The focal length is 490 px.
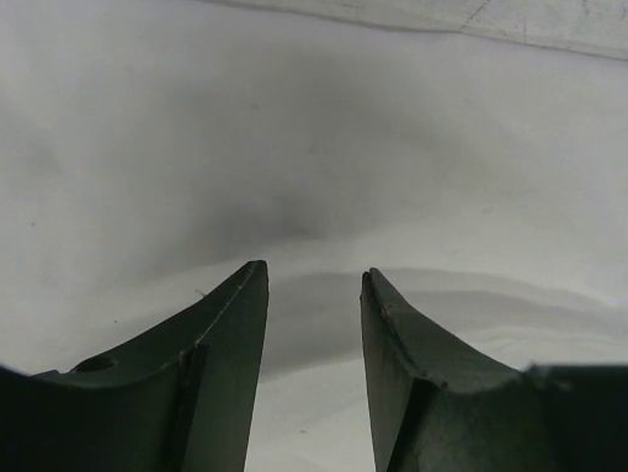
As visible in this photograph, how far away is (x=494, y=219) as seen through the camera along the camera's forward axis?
0.181m

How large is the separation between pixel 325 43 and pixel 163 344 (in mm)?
90

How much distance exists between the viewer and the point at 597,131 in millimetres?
166

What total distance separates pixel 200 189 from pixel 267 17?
0.055 meters

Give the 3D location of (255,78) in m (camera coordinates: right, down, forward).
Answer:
(-0.016, -0.044, 0.134)

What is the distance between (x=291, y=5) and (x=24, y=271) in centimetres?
11.8

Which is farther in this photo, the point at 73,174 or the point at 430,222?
the point at 430,222

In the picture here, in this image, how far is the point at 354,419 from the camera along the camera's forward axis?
9.44 inches

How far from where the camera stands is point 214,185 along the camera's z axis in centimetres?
15.2

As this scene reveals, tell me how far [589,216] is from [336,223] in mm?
104

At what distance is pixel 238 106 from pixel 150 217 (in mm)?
46

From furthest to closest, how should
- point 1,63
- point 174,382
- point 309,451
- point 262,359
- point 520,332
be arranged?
point 309,451
point 520,332
point 262,359
point 1,63
point 174,382

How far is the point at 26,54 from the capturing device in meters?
0.121

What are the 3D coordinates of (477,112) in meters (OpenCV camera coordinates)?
(0.053, -0.040, 0.153)

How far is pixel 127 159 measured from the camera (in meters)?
0.142

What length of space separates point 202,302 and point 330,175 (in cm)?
6.6

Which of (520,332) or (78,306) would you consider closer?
(78,306)

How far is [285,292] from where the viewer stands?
7.21 inches

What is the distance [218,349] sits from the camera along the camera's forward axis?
9.0cm

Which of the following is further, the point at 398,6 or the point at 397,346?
the point at 398,6

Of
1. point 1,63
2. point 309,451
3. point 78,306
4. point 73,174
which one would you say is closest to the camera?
point 1,63

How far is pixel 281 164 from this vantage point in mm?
152

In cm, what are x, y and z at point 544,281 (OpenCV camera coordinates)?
(10.0, 2.0, 20.7)
